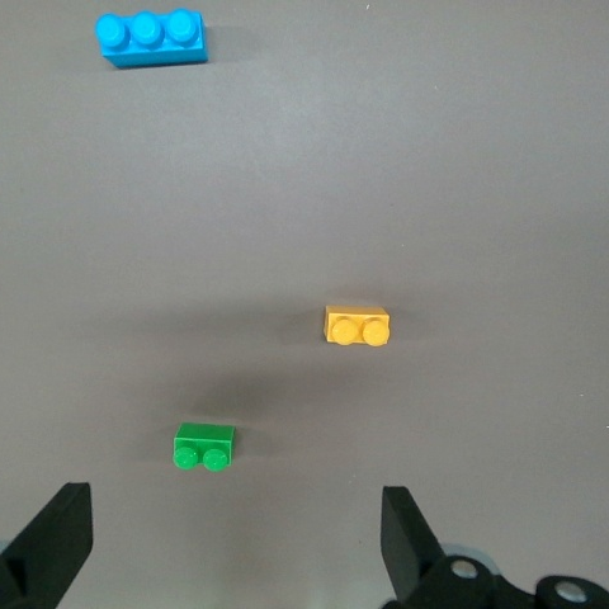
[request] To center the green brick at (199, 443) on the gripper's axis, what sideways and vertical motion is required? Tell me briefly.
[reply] Shift 6.7 centimeters to the left and 11.4 centimeters down.
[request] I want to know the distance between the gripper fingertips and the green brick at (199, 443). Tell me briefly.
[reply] Looks like 38.2 centimeters.
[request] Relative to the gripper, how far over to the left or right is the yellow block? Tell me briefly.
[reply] It's 8.9 centimeters to the right.
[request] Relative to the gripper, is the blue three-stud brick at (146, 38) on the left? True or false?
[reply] True.
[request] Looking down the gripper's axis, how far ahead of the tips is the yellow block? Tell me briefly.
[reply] 33.3 centimeters forward.
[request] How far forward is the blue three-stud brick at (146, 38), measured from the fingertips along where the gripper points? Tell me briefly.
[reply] 29.4 centimeters.
